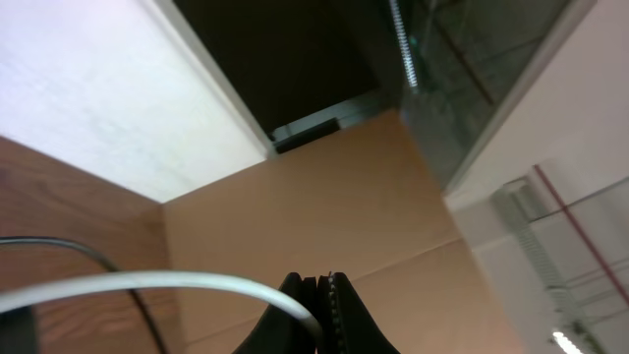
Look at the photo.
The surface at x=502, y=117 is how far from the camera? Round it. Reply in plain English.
Estimated at 1.37 meters.
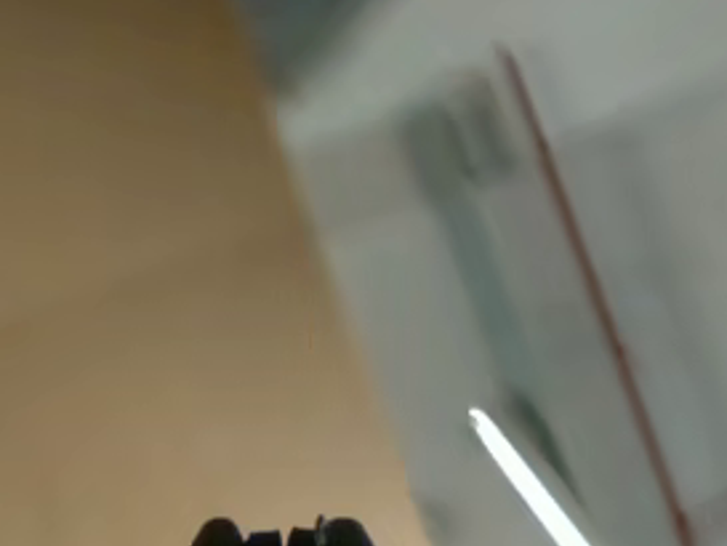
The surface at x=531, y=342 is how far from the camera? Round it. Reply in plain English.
Estimated at 3.12 meters.
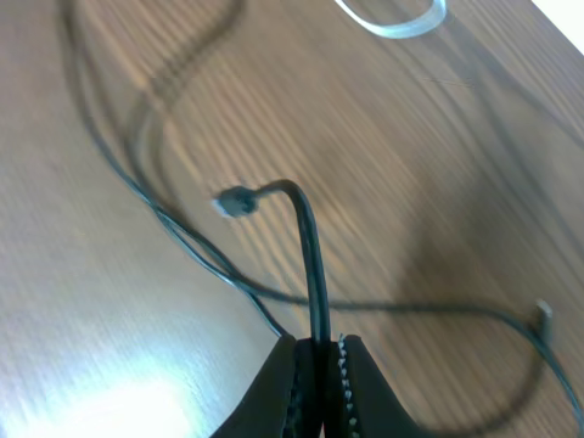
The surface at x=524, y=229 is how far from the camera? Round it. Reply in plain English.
Estimated at 0.30 meters.
